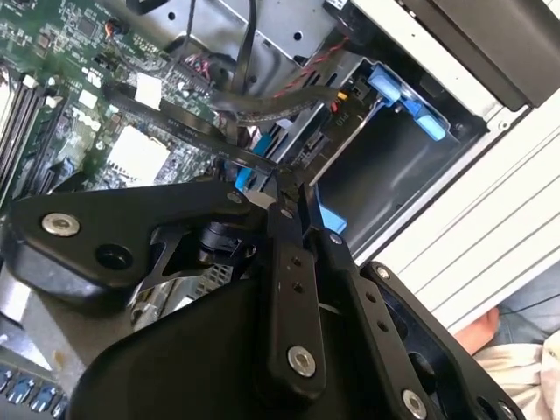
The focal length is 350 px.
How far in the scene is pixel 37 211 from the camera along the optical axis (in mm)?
68

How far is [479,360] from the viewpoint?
0.642 meters

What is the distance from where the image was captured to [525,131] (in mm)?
330

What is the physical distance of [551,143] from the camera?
334 millimetres

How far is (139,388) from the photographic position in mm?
54

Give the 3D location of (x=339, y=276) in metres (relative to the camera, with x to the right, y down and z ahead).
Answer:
(0.017, 0.020, 0.100)

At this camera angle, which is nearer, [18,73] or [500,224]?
[18,73]

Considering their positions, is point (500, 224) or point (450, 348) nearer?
point (450, 348)

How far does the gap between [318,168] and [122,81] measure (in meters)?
0.204

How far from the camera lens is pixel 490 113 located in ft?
0.513

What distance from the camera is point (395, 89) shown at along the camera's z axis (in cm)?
16.0

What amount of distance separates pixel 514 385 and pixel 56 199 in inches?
31.31

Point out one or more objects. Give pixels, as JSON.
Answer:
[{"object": "black disk wire", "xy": [188, 129]}]

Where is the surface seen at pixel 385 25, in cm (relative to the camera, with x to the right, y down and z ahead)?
(4.3, -7.5, 14.0)

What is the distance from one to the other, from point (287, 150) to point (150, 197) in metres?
0.112

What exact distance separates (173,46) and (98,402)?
11.76 inches

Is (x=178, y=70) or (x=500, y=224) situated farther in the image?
(x=500, y=224)

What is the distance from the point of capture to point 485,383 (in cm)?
8.4
